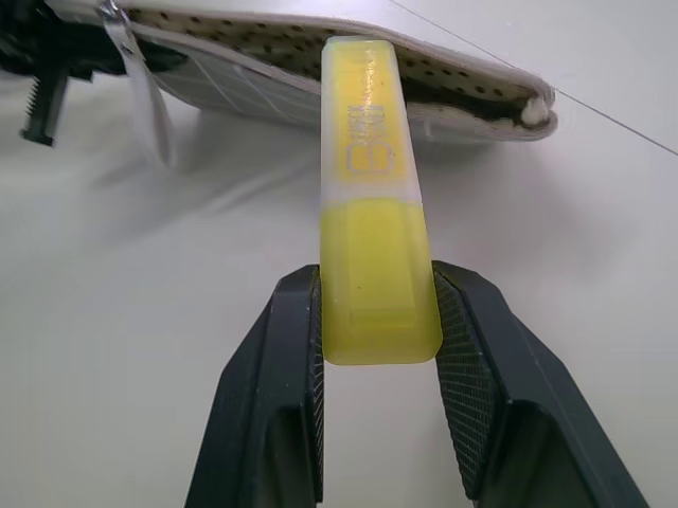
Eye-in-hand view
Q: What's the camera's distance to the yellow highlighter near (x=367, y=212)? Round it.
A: Approximately 0.10 m
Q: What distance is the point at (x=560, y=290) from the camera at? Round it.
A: Approximately 0.17 m
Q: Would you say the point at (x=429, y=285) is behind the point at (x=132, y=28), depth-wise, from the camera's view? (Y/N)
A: N
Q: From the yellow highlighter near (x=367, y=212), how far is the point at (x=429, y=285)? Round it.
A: Approximately 0.02 m
